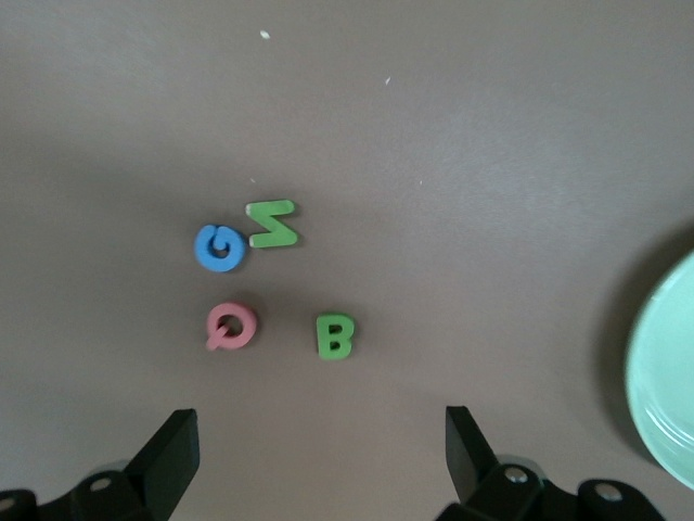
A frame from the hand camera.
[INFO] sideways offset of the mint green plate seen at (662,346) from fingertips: right: 223 mm
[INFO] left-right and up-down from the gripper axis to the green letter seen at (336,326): right: 3 mm and up: 0 mm
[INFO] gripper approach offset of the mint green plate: 114 mm
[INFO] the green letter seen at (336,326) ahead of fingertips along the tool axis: 129 mm
